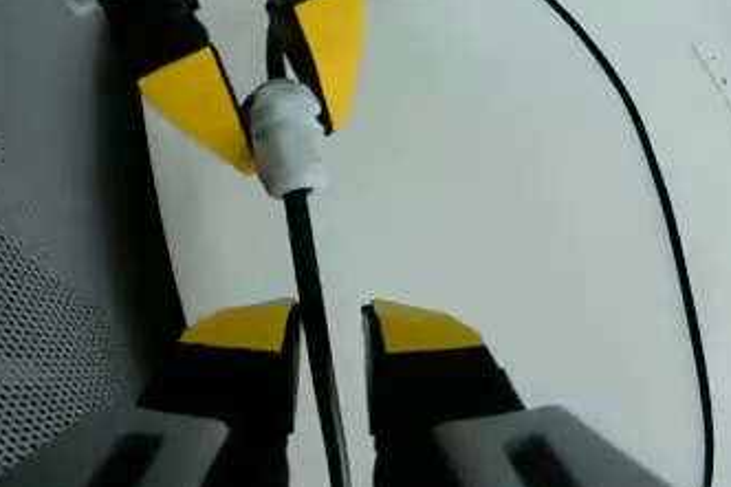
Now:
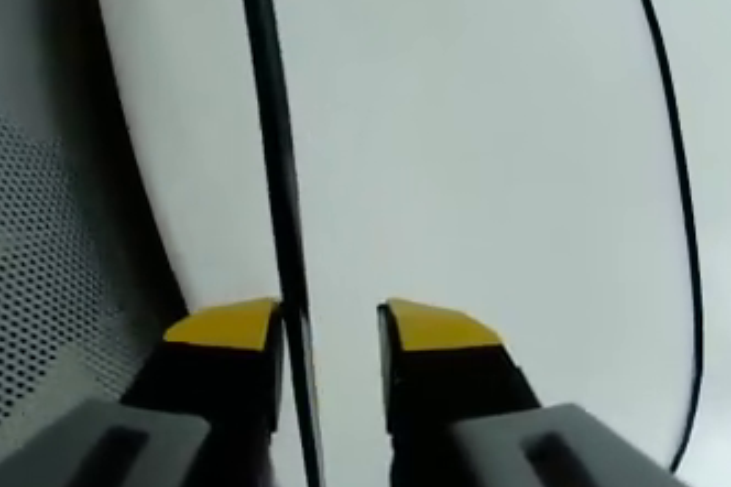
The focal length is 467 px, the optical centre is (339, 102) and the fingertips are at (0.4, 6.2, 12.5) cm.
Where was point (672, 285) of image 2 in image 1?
[679, 389]
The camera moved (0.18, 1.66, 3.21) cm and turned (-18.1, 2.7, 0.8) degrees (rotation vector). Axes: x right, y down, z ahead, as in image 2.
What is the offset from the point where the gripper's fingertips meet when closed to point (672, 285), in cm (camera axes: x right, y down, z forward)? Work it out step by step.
Same point in image 1: (679, 389)
Lens distortion: too large to triangulate
Depth ~ 23.1 cm
Right of the camera ~ 21.9 cm
Down from the camera ~ 12.0 cm
From the fingertips = (right, down, depth) - fingertips = (21.9, 12.0, 23.1) - (0.4, 6.2, 12.5) = (21.5, 5.8, 10.6) cm
Between the fingers? no
